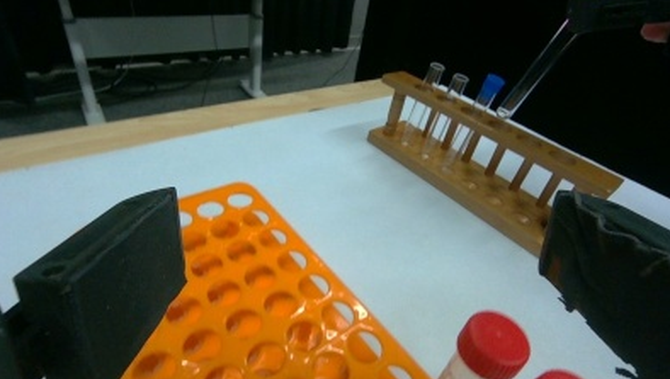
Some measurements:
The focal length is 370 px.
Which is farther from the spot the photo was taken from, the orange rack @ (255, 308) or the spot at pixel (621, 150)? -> the spot at pixel (621, 150)
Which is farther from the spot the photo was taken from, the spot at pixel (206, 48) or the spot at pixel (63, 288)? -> the spot at pixel (206, 48)
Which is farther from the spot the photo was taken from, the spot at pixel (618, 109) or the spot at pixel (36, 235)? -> the spot at pixel (618, 109)
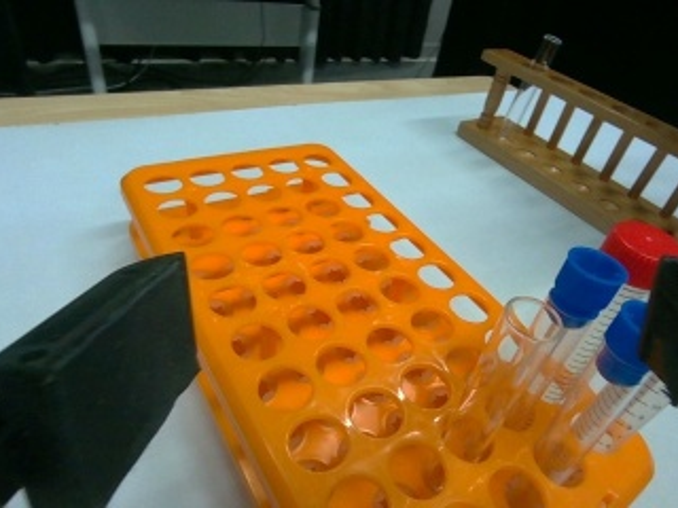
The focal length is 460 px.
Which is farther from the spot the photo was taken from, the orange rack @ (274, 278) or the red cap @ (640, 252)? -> the orange rack
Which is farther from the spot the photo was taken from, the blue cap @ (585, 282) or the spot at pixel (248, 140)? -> the spot at pixel (248, 140)
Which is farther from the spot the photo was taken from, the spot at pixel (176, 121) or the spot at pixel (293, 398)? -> the spot at pixel (176, 121)
